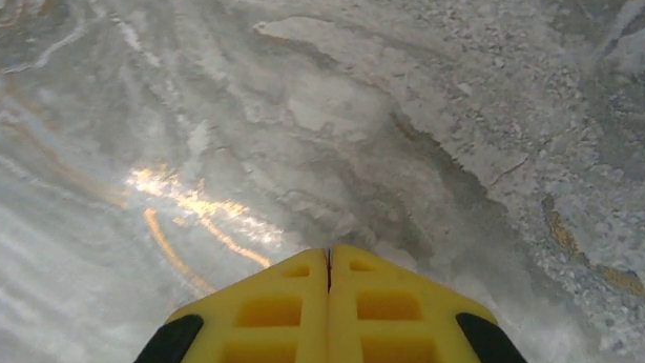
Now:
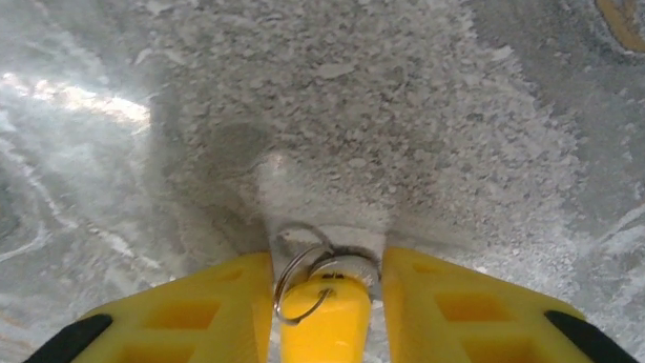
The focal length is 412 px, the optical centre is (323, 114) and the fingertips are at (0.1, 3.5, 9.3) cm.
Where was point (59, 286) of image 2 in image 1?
[86, 84]
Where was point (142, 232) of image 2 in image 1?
[148, 22]
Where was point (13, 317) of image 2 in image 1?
[50, 119]
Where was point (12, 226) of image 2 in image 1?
[64, 15]
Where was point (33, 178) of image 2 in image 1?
out of view
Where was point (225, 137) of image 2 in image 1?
out of view
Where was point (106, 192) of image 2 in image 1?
out of view
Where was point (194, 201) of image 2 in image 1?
out of view
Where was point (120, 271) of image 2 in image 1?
[129, 69]
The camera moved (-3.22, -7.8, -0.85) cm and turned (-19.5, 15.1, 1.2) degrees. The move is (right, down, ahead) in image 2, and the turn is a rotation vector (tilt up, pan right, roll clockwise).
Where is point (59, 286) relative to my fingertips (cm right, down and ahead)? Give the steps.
Same point in image 1: (86, 84)
Lens distortion: small
With the camera's turn undone = (86, 84) rotated by (19.5, -15.1, -1.2) degrees = (-130, -86)
Parallax in y = -86 - 286 = -372 px
Pixels from centre = -86 - 114 = -200 px
Depth = (focal length × move down - pixels from centre × move ahead) / parallax = (412 × (-7.8) - (-200) × (-0.85)) / (-372) = (-3213.6 - 170) / (-372) = -3383.6 / (-372) = 9.1 cm
Right of the camera = (x - centre x) × depth / focal length = (59 - 323) × 9.1 / 412 = -5.8 cm
Down from the camera = (y - centre y) × depth / focal length = (286 - 114) × 9.1 / 412 = 3.8 cm
Offset = (right, down, depth) - fingertips = (-5.8, 3.8, 9.1) - (0.1, 3.5, 9.3) = (-5.9, 0.3, -0.2) cm
Between the fingers? no
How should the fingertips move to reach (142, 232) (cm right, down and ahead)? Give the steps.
Same point in image 1: (148, 22)
Lens distortion: small
With the camera's turn undone = (148, 22) rotated by (19.5, -15.1, -1.2) degrees = (-53, -175)
Parallax in y = -175 - 232 = -407 px
Pixels from centre = -175 - 114 = -289 px
Depth = (focal length × move down - pixels from centre × move ahead) / parallax = (412 × (-7.8) - (-289) × (-0.85)) / (-407) = (-3213.6 - 245.65) / (-407) = -3459.25 / (-407) = 8.5 cm
Right of the camera = (x - centre x) × depth / focal length = (142 - 323) × 8.5 / 412 = -3.7 cm
Down from the camera = (y - centre y) × depth / focal length = (232 - 114) × 8.5 / 412 = 2.4 cm
Offset = (right, down, depth) - fingertips = (-3.7, 2.4, 8.5) - (0.1, 3.5, 9.3) = (-3.8, -1.1, -0.8) cm
Between the fingers? maybe
